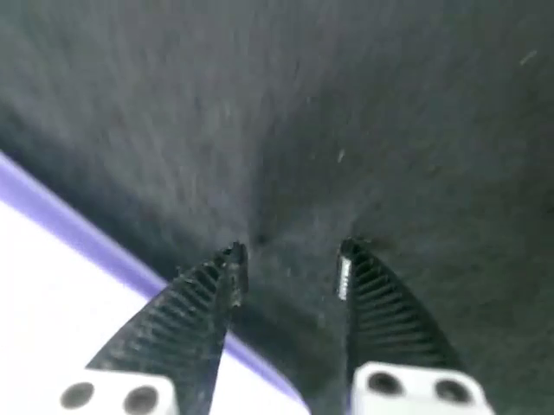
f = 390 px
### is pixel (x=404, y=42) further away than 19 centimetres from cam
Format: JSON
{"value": false}

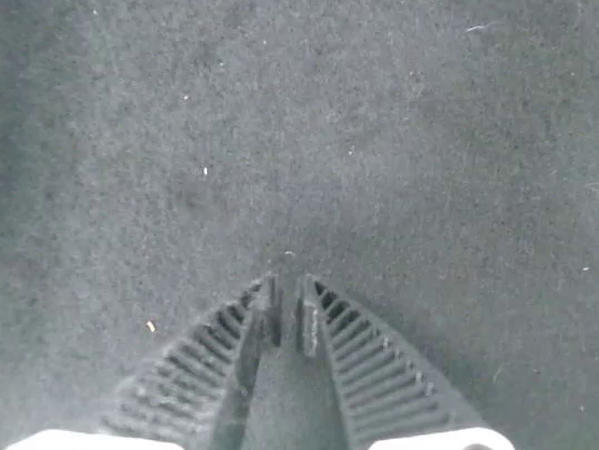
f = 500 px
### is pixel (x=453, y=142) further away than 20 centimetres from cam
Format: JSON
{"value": false}

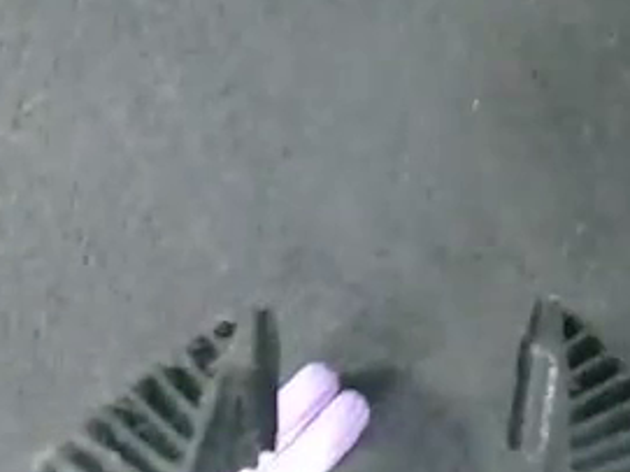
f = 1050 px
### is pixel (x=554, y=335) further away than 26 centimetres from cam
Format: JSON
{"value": false}

